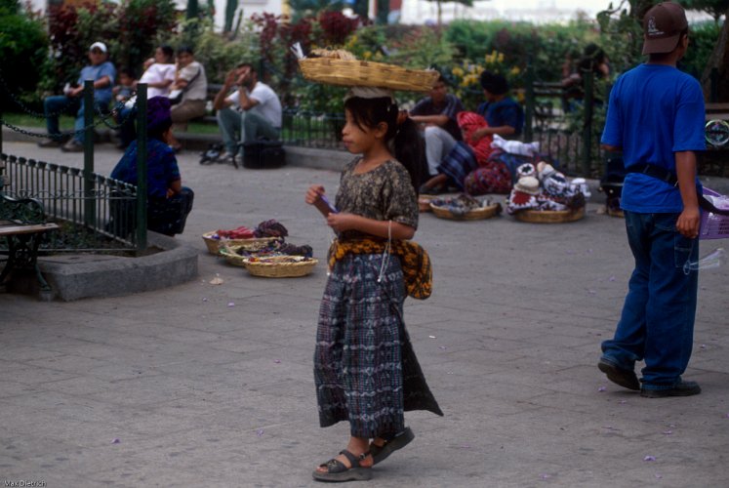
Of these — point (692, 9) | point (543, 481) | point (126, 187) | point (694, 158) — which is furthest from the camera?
point (692, 9)

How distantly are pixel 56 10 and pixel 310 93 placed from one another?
6709 mm

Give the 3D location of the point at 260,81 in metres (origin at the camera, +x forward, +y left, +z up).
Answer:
(18.31, 1.51, 2.35)

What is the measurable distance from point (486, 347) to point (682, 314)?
1.48 m

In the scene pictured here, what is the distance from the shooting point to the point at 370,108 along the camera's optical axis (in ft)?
16.3

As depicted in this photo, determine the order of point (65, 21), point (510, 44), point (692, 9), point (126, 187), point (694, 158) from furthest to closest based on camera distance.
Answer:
1. point (510, 44)
2. point (65, 21)
3. point (692, 9)
4. point (126, 187)
5. point (694, 158)

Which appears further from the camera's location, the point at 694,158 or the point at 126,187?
the point at 126,187

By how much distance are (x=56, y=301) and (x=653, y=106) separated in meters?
4.27

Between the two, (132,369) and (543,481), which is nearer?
(543,481)

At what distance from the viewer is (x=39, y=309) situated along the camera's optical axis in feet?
26.6

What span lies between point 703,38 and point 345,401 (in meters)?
12.7

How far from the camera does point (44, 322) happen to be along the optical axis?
7.76m

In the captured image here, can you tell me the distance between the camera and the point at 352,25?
19.8 meters

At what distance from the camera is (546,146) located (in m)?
14.6

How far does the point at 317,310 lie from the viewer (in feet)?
27.2

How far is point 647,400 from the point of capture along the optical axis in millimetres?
6199

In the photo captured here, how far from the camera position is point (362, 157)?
5051 mm

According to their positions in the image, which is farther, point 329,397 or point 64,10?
point 64,10

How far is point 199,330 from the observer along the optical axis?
767 centimetres

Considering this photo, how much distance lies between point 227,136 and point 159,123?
23.2 ft

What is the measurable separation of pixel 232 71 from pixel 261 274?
24.9ft

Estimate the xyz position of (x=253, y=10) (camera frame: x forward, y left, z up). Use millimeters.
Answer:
(59125, 5186, 10894)

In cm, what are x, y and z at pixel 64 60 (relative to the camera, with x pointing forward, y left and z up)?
(2184, 516, 317)
